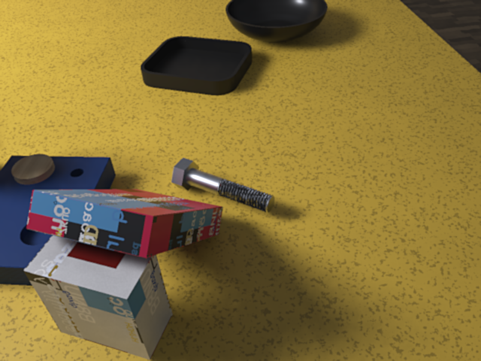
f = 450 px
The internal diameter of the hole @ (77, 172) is 12 millimeters.
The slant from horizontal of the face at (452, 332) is 0°.
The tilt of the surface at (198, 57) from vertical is 90°.
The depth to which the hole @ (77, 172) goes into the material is 7 millimeters.
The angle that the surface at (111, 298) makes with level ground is 89°.
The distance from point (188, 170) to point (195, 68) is 223 millimeters.
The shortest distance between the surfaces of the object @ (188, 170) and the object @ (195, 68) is 141 millimeters.
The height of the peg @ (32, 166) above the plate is 6 millimeters.
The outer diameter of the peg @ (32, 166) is 35 millimeters.
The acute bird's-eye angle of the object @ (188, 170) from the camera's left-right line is 29°.
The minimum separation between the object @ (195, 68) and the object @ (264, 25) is 16 millimeters.
